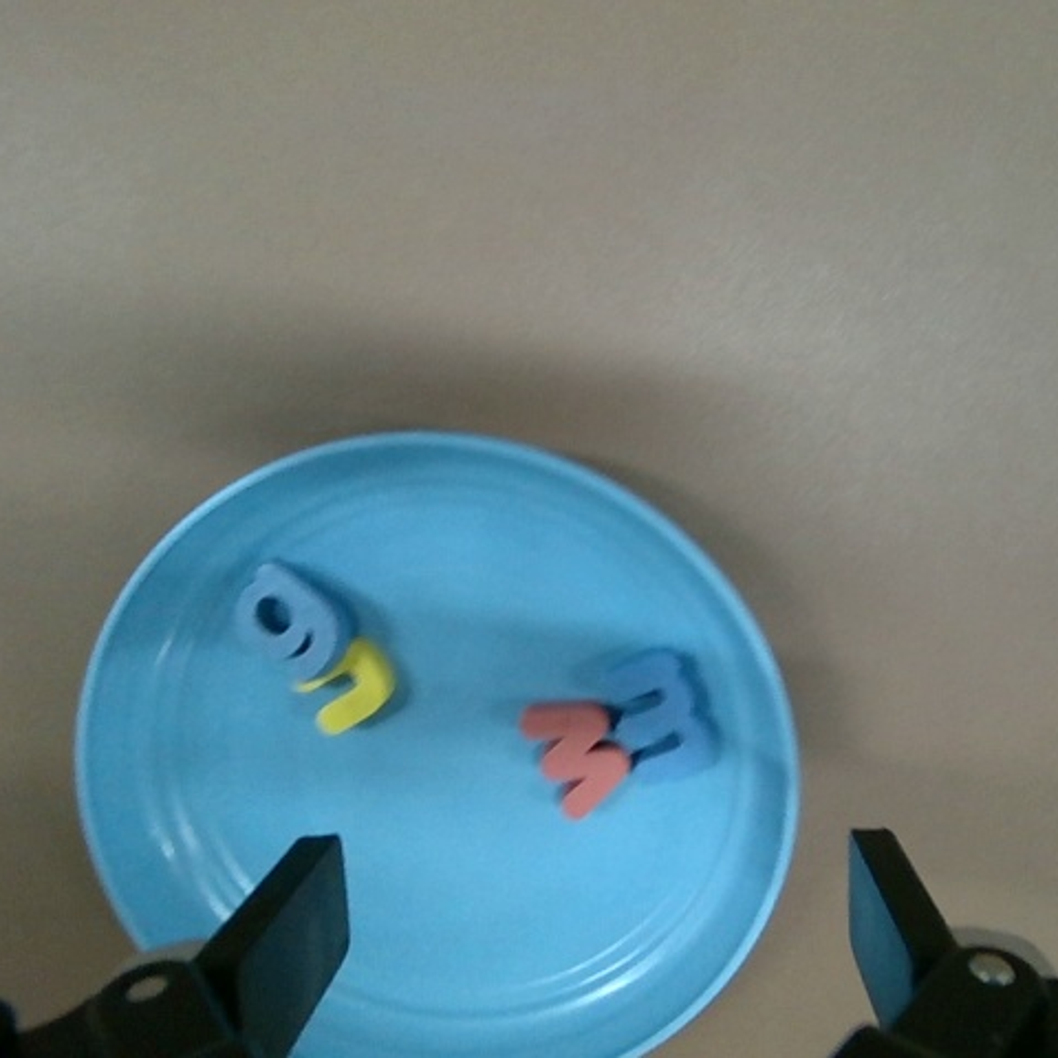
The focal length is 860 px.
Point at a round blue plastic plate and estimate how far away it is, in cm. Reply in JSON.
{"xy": [514, 926], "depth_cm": 25.8}
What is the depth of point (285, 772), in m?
0.250
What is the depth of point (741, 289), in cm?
23.1
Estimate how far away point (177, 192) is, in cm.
22.7
